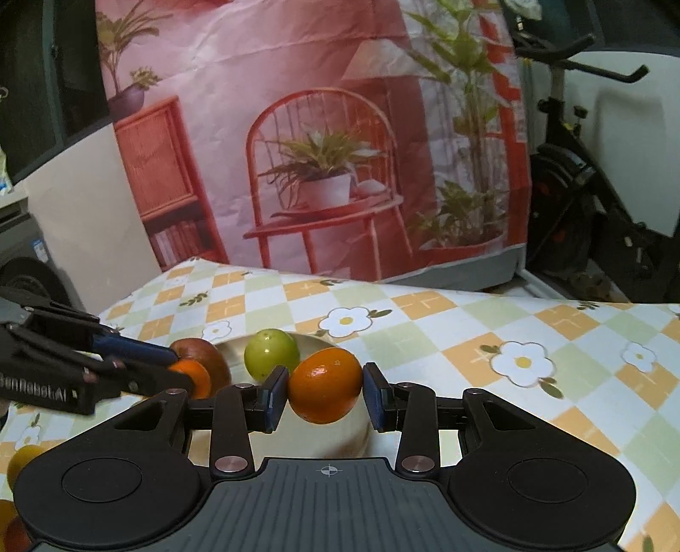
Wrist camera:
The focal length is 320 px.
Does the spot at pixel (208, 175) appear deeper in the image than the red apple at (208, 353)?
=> Yes.
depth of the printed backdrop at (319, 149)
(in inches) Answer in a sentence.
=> The camera sees the printed backdrop at (319, 149) at a depth of 30.5 in.
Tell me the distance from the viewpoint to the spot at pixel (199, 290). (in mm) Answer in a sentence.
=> Seen from the camera, the spot at pixel (199, 290) lies at a depth of 488 mm.
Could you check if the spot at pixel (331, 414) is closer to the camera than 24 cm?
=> Yes.
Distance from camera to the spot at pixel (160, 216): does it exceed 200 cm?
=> No.
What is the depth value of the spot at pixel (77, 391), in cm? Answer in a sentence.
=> Seen from the camera, the spot at pixel (77, 391) lies at a depth of 9.5 cm.
